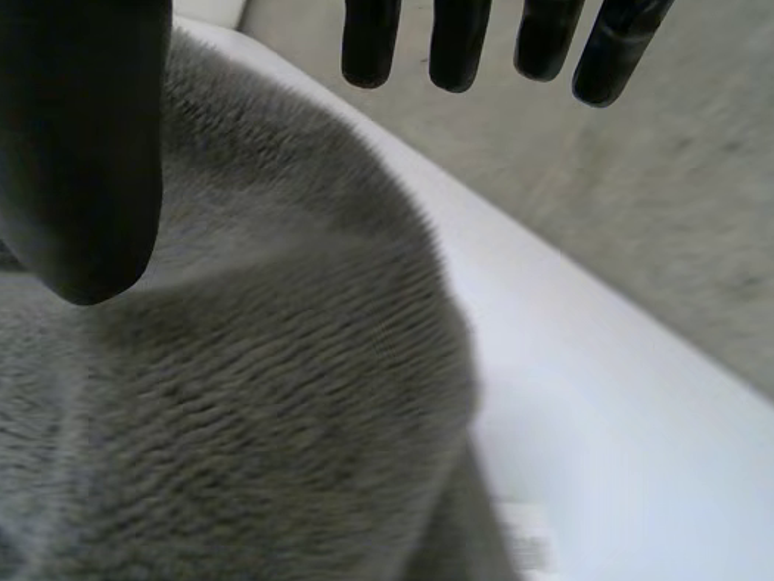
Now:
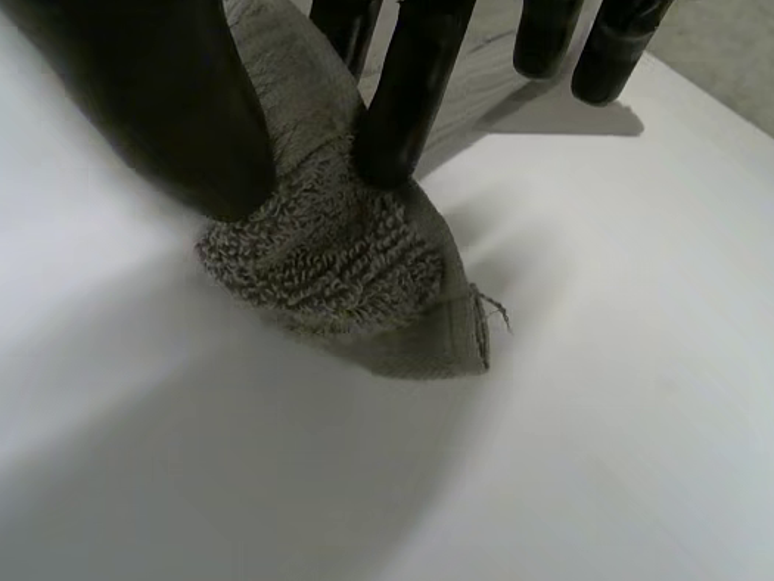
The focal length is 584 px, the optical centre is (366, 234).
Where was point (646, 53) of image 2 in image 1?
[698, 354]
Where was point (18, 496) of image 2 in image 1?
out of view
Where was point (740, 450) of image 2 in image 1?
out of view
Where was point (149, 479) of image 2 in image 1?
out of view
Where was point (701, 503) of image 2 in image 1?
out of view
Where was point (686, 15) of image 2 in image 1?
[741, 316]
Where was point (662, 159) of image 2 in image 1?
[749, 560]
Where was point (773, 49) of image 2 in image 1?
out of view
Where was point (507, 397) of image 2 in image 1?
out of view
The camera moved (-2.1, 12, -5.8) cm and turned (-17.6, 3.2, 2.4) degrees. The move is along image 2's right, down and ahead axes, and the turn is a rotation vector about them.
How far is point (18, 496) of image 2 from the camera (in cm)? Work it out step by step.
Same point in image 1: out of view, so can't triangulate
Depth ~ 15.8 cm
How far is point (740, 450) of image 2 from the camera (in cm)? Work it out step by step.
Same point in image 1: out of view, so can't triangulate
Depth ~ 25.1 cm
